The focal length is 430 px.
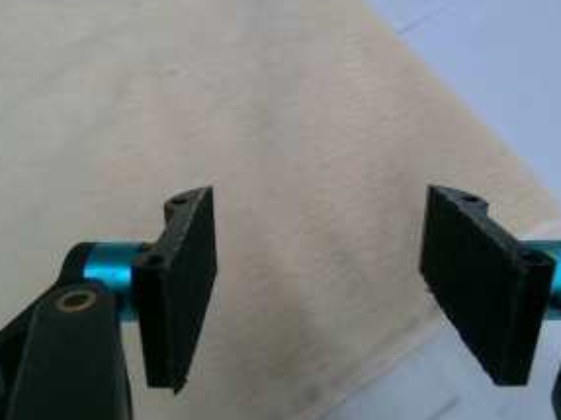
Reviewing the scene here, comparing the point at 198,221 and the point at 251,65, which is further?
the point at 251,65

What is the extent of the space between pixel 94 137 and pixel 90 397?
0.474 ft

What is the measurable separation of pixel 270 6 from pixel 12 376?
0.640 ft

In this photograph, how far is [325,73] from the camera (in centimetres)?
19.1

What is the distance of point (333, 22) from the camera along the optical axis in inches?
8.05

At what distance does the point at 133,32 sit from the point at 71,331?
17.8cm

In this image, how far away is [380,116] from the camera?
18.1cm

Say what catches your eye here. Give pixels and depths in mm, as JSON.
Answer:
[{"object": "towel", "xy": [104, 116], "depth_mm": 178}]

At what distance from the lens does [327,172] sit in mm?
168

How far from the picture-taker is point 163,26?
0.202 meters

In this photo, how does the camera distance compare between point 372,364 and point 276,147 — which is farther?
point 276,147

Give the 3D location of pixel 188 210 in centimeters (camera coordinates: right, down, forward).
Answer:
(-2.0, 0.0, 9.3)

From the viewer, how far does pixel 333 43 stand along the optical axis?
0.650ft

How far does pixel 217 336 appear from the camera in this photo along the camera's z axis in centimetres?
14.0

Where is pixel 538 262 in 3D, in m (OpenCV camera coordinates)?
(0.043, 0.009, 0.071)

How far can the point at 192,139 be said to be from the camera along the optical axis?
17.4 cm

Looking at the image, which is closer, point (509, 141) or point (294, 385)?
point (294, 385)
